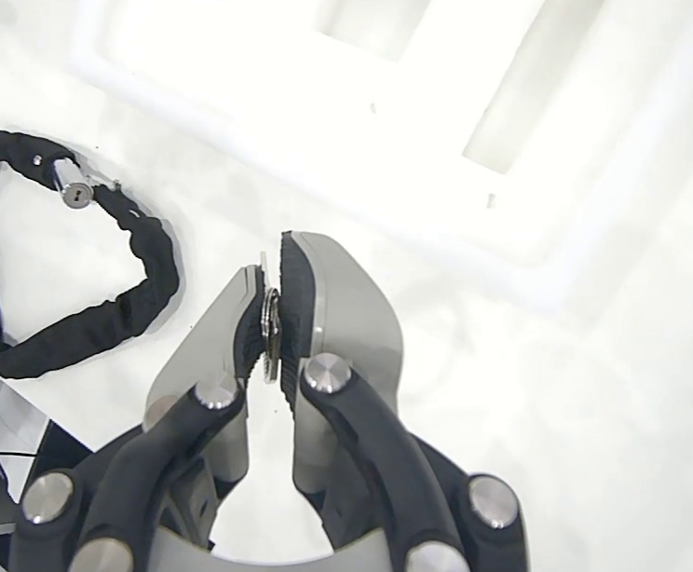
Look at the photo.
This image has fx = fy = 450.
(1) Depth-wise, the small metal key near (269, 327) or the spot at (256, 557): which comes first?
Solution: the small metal key near (269, 327)
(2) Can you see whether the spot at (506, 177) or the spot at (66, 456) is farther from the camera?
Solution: the spot at (66, 456)
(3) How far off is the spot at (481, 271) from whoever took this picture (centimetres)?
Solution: 22.4cm
